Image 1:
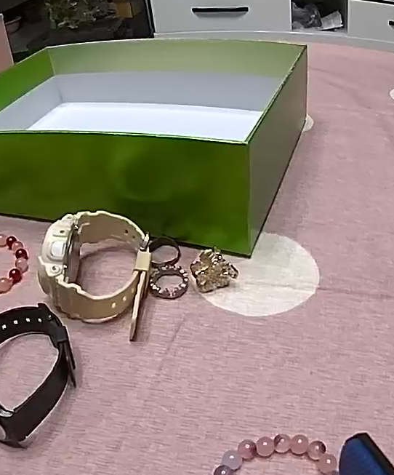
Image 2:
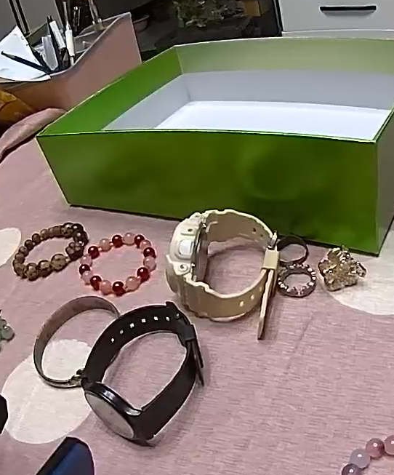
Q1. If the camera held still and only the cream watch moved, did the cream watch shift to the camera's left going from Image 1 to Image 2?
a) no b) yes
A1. a)

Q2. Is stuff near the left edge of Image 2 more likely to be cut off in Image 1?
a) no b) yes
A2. b)

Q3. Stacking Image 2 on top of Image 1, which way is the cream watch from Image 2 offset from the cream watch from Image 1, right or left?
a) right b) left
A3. a)

